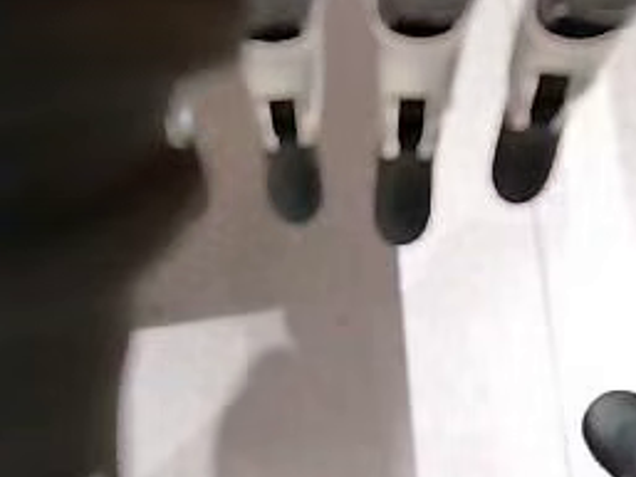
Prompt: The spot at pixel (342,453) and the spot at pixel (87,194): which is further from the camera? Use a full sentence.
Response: As for the spot at pixel (342,453) and the spot at pixel (87,194), the farther away is the spot at pixel (342,453).

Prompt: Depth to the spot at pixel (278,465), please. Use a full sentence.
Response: The camera's distance to the spot at pixel (278,465) comes out to 63.8 cm.

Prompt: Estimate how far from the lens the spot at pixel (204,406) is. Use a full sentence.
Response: The range from the camera to the spot at pixel (204,406) is 67.3 cm.

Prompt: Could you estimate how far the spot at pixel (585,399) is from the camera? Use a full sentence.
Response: From where the picture was taken, the spot at pixel (585,399) is about 59.3 cm away.

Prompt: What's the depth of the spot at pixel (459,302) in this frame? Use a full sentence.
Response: The distance between the lens and the spot at pixel (459,302) is 64.0 cm.

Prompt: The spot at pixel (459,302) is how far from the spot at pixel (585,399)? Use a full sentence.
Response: A straight line from the spot at pixel (585,399) to the spot at pixel (459,302) would be 12.3 cm long.

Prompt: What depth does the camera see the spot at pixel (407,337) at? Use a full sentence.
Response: The depth of the spot at pixel (407,337) is 64.2 cm.

